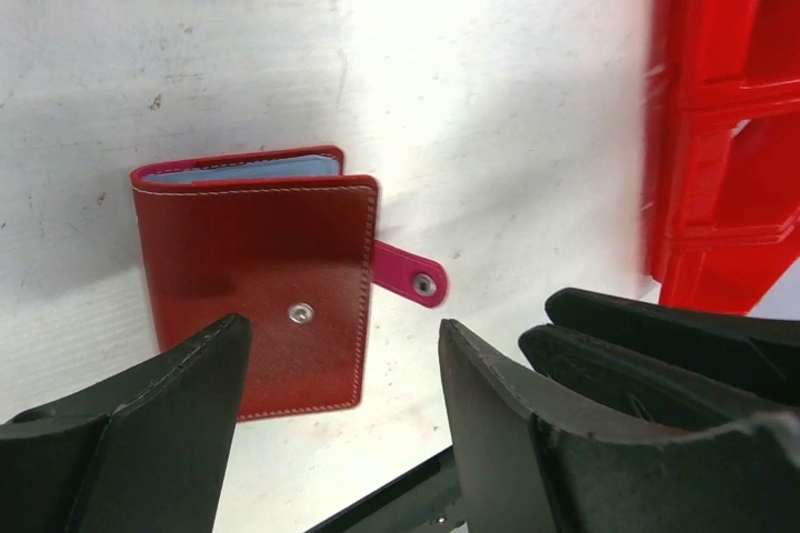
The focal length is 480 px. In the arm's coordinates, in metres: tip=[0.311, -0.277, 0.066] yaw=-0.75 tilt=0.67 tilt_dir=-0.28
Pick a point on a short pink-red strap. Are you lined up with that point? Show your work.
Short pink-red strap: pixel (408, 274)
Where the gripper would land if lowered straight down: (303, 289)
Error right in the picture ≈ 0.051 m
Error up in the picture ≈ -0.017 m, ignoring height (the point only appears above the landing spot because of the viewpoint)
Picture right, in the arm's axes = (cos(yaw), sin(yaw)) = (cos(-0.75), sin(-0.75)) = (0.732, -0.682)
Picture up, in the arm's axes = (-sin(yaw), cos(yaw)) = (0.682, 0.732)
Move = error right * picture right + error up * picture up = 0.051 * (0.732, -0.682) + (-0.017) * (0.682, 0.732) = (0.026, -0.047) m
Goal = tip + move = (0.311, -0.277) + (0.026, -0.047) = (0.337, -0.324) m
Length of the move = sqrt(0.026^2 + (-0.047)^2) = 0.054 m
Lined up (within 0.02 m)? 0.054 >= 0.02, so no
